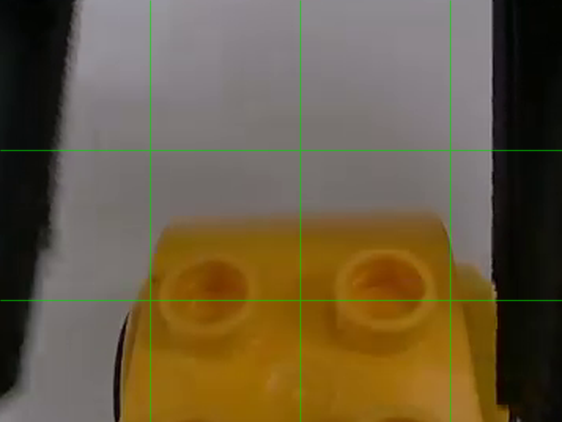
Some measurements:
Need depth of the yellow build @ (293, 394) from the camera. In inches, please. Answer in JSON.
{"value_in": 2.3}
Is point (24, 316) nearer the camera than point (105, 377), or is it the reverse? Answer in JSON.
{"value": "point (24, 316)"}
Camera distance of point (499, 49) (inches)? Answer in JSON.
{"value_in": 3.3}
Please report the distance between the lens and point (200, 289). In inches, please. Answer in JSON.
{"value_in": 2.6}
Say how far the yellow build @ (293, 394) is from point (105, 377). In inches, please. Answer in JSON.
{"value_in": 2.8}
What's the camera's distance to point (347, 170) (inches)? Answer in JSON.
{"value_in": 6.0}
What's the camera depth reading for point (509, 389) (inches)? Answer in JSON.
{"value_in": 2.7}
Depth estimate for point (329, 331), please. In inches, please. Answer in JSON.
{"value_in": 2.4}
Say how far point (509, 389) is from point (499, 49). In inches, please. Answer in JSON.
{"value_in": 1.8}
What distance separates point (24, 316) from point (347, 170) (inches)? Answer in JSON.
{"value_in": 3.6}
